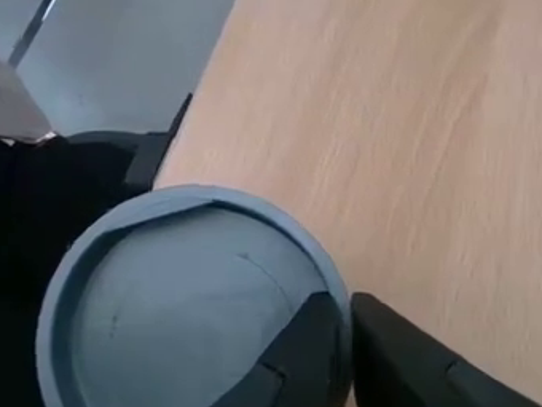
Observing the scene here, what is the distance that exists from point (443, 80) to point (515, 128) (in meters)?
0.031

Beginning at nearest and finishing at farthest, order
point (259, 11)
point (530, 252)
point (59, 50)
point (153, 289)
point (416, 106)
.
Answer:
1. point (153, 289)
2. point (530, 252)
3. point (416, 106)
4. point (259, 11)
5. point (59, 50)

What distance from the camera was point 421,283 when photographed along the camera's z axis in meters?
0.148

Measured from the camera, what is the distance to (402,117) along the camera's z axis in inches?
6.99

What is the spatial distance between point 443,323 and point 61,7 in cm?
219.3

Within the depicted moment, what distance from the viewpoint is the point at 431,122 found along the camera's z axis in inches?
6.78

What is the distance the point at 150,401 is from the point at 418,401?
6.2 cm

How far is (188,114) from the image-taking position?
216 mm

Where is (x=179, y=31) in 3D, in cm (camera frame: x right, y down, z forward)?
(-28.7, -54.3, 169.8)

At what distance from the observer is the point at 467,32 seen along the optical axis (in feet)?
0.604

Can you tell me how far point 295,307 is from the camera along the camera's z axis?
0.343 ft

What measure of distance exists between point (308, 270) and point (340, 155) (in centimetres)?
8.2

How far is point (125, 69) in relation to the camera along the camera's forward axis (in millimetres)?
1715

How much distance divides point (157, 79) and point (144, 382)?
1610mm

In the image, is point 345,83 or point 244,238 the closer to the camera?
point 244,238

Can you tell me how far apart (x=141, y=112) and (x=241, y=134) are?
1458mm

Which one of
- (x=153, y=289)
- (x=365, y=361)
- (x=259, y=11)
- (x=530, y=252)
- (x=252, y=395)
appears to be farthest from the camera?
(x=259, y=11)

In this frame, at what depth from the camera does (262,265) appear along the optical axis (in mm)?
107

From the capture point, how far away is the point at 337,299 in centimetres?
10.0

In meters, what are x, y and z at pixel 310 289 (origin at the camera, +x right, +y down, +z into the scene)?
(0.008, 0.017, 0.104)

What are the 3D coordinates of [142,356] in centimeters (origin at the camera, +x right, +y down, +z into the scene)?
(-2.7, 3.2, 10.8)

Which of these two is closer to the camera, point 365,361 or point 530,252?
point 365,361

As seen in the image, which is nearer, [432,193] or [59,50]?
[432,193]
